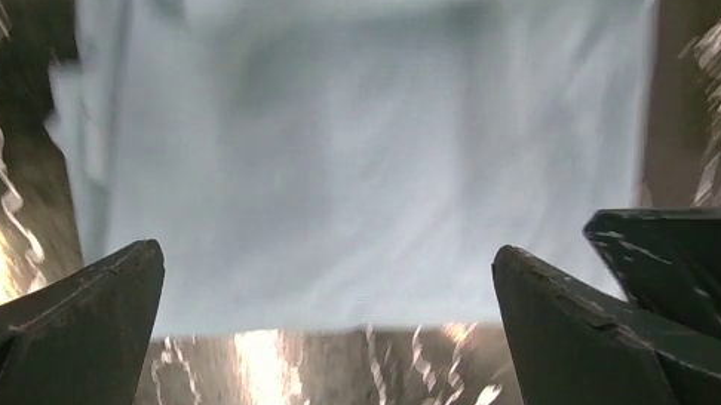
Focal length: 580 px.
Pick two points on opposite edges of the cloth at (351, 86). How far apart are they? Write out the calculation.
True span ~ 27.9 cm
Edge pixels: (54, 77), (645, 95)
Span in pixels = sqrt((645 - 54)**2 + (95 - 77)**2) = 591 px
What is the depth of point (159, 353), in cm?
25.8
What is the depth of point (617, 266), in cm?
20.9
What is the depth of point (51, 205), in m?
0.236
